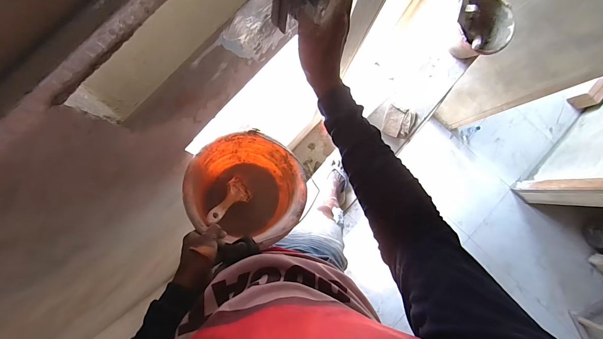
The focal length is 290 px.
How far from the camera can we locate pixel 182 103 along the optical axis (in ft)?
1.410

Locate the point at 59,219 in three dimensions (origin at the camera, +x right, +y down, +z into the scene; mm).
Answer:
(-324, 67, 395)

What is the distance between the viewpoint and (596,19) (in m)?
1.213

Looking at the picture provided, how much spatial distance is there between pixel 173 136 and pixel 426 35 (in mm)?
1977

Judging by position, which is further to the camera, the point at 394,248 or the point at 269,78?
the point at 269,78

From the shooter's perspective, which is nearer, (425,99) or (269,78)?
(425,99)

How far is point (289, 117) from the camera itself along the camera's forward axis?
1867 mm

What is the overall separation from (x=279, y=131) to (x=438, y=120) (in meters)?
1.481

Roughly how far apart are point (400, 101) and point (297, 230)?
1.027 meters

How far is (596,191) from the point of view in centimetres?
198.5

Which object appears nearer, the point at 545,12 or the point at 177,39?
the point at 177,39

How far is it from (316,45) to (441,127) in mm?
2453

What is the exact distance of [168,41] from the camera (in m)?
0.355

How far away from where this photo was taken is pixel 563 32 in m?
1.340

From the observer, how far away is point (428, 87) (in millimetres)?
1484

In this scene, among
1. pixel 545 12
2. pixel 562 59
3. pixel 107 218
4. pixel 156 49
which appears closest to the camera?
pixel 156 49

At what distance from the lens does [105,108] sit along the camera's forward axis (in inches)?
13.13

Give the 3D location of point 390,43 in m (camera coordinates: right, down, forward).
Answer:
(0.681, -0.969, 2.255)

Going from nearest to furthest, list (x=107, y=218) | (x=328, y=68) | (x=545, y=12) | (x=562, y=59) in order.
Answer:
(x=328, y=68)
(x=107, y=218)
(x=545, y=12)
(x=562, y=59)

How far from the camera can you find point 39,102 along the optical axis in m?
0.209

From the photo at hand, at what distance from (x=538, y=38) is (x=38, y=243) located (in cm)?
202.4

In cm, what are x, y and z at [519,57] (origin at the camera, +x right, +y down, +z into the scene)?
(121.0, -62.1, 163.7)

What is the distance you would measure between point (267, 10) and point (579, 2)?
4.823ft
